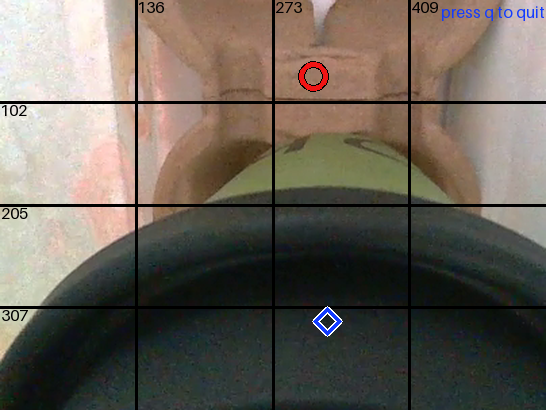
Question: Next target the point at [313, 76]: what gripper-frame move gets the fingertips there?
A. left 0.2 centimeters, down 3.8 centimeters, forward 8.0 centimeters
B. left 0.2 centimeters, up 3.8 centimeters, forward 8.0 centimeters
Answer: B. left 0.2 centimeters, up 3.8 centimeters, forward 8.0 centimeters

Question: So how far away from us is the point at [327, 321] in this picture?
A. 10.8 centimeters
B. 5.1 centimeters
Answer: B. 5.1 centimeters

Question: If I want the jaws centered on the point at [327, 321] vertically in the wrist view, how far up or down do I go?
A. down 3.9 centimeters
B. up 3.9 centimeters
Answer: B. up 3.9 centimeters

